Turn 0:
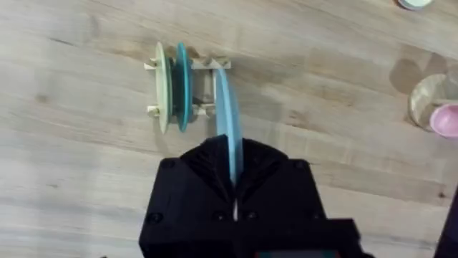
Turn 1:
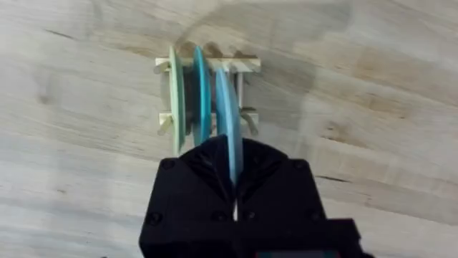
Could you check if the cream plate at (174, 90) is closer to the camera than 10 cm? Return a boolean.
false
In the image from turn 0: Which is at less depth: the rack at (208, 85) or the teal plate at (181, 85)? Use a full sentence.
Between the rack at (208, 85) and the teal plate at (181, 85), the lens is nearest to the teal plate.
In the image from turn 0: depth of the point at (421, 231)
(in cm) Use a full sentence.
The photo places the point at (421, 231) at a depth of 51.8 cm.
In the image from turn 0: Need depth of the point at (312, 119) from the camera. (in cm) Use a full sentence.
The distance from the camera to the point at (312, 119) is 44.5 cm.
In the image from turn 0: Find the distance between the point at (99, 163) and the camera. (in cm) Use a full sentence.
From where the picture was taken, the point at (99, 163) is about 39.8 cm away.
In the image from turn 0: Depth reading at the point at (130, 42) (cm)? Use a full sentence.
From where the picture was taken, the point at (130, 42) is about 37.9 cm away.
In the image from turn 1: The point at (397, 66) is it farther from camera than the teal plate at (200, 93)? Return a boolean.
true
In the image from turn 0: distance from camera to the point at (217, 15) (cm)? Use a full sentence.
The estimated depth of the point at (217, 15) from the camera is 39.4 cm.
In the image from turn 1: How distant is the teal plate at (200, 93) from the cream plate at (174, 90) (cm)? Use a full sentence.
From the cream plate at (174, 90) to the teal plate at (200, 93) it is 2.3 cm.
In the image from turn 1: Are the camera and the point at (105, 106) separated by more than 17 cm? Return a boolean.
true
